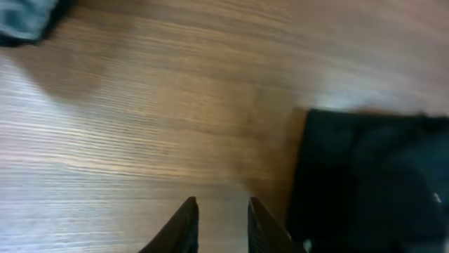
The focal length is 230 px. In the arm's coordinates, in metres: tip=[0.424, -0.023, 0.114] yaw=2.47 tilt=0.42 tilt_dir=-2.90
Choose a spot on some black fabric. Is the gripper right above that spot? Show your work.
Black fabric: pixel (379, 148)
Spot straight below the gripper: (188, 145)
Offset right in the image ≈ 0.196 m
Offset up in the image ≈ -0.005 m
Image right, in the arm's axes = (cos(yaw), sin(yaw)) = (cos(2.47), sin(2.47)) = (-0.783, 0.622)
Image up, in the arm's axes = (-sin(yaw), cos(yaw)) = (-0.622, -0.783)
Move = offset right × image right + offset up × image up = 0.196 × (-0.783, 0.622) + (-0.005) × (-0.622, -0.783) = (-0.150, 0.126) m
Goal = tip + move = (0.424, -0.023) + (-0.150, 0.126) = (0.274, 0.103) m
Distance to move = √((-0.150)² + 0.126²) = 0.196 m
Lined up (within 0.02 m)? 0.196 ≥ 0.02, so no
